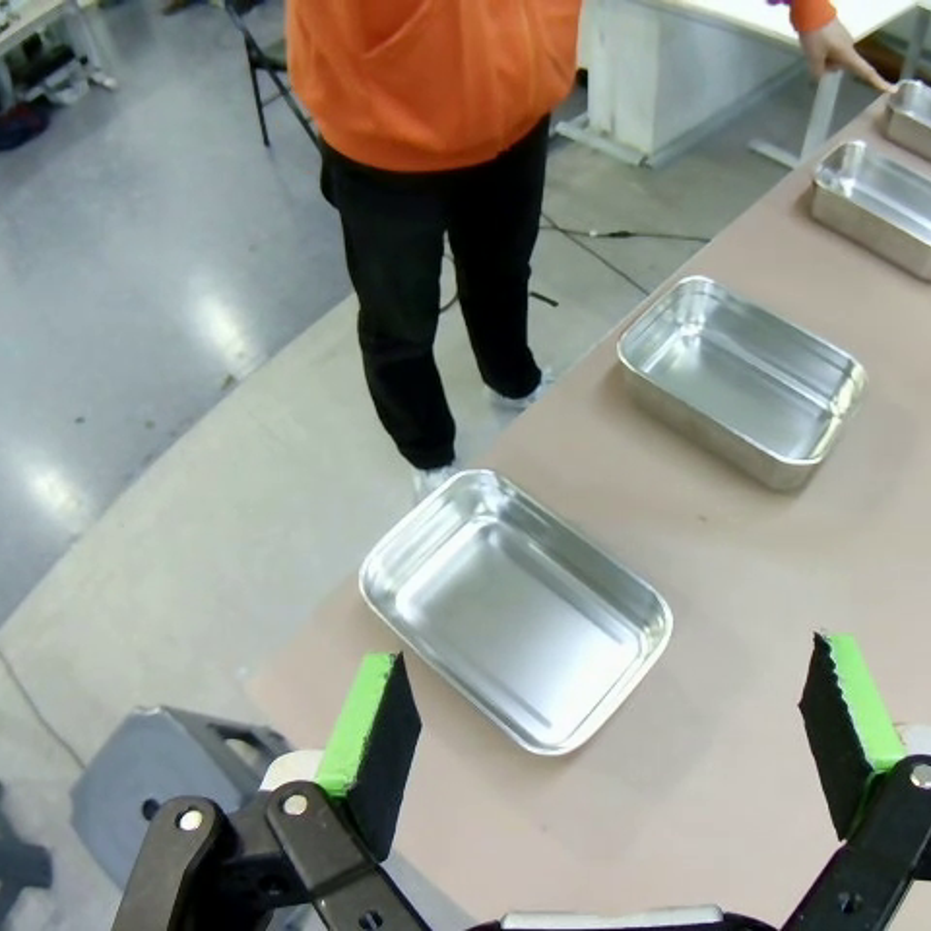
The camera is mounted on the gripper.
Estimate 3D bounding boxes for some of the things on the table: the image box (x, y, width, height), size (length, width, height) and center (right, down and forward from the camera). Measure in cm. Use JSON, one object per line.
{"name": "rectangular metal tray", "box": [361, 471, 312, 283], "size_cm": [18.3, 12.6, 4.8], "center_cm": [3.2, 9.7, 46.1]}
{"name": "rectangular metal tray", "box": [619, 277, 246, 214], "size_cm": [18.5, 13.8, 5.2], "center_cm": [21.5, -6.7, 53.3]}

